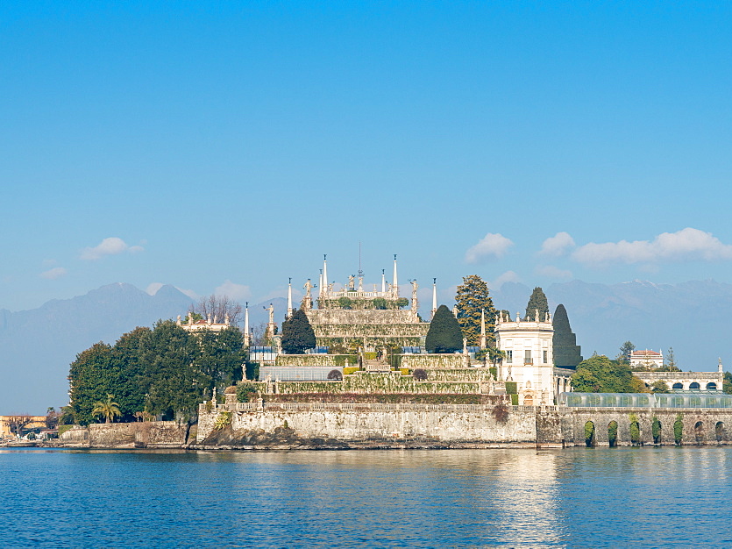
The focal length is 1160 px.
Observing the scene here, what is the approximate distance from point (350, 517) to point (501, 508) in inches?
439

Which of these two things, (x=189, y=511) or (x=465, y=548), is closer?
(x=465, y=548)

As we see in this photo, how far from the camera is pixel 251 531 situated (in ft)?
219

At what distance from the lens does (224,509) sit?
249 feet

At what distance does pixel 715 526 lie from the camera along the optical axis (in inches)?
2717

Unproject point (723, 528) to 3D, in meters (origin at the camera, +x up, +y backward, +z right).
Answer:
(-15.01, -68.40, 21.15)

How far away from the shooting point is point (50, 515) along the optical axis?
7504cm

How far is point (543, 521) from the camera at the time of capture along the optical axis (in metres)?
70.9

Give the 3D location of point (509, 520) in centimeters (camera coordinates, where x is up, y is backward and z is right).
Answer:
(-1514, -7123, 885)

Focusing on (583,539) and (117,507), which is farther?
(117,507)

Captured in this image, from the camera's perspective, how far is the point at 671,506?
255ft

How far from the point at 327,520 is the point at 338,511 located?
133 inches

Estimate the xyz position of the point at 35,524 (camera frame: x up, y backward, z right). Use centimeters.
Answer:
(-1533, -7091, -2024)

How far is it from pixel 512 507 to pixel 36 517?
30.9m

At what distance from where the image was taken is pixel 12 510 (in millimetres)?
77670

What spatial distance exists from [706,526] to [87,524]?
37324 millimetres

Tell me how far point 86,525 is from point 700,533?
36413mm

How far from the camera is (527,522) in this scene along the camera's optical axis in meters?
70.7

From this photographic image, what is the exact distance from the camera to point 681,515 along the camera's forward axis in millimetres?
73774

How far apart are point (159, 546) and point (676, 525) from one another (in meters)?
30.6
